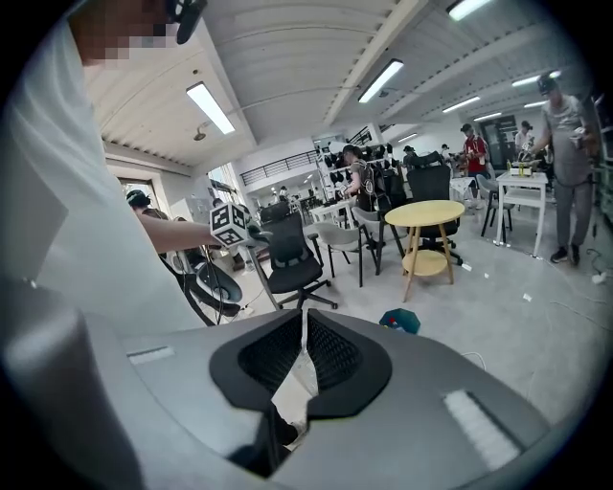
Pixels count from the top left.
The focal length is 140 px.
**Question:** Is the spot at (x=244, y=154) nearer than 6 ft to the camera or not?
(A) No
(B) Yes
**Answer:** A

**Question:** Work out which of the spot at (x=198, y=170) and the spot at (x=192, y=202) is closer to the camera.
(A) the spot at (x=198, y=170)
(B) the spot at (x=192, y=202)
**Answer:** B

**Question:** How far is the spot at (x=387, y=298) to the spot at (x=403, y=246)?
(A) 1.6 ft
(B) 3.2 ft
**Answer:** B

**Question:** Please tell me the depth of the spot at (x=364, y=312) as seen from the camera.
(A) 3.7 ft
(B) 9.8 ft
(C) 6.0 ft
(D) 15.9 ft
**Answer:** A

